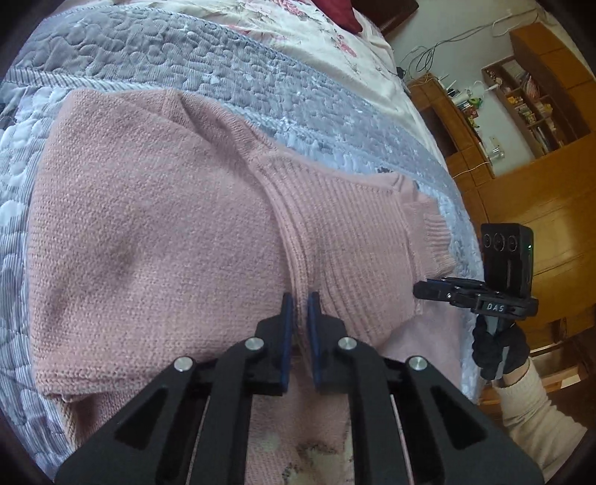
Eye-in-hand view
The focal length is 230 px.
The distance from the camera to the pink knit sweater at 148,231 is 87 mm.
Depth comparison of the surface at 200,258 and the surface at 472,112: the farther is the surface at 472,112.
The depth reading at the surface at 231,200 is 126 mm.
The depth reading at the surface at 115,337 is 61 mm.
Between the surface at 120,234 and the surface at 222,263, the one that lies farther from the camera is the surface at 222,263.
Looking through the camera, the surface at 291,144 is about 217 mm away.
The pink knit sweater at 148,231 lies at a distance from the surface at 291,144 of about 172 mm.
